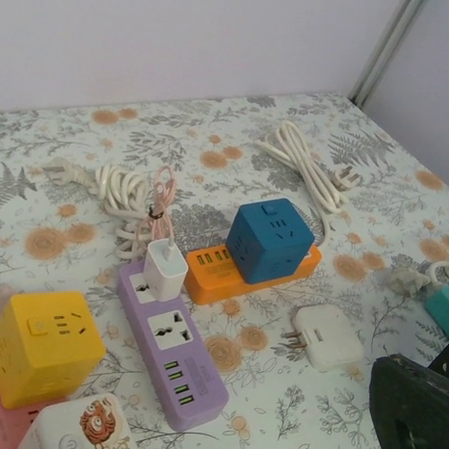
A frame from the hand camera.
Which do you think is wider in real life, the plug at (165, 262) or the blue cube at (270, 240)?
the blue cube
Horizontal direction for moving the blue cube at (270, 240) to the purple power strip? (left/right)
left
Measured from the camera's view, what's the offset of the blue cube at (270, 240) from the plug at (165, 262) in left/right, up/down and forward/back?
3.9 inches right, 0.8 inches up and 0.6 inches forward
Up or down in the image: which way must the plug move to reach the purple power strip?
down
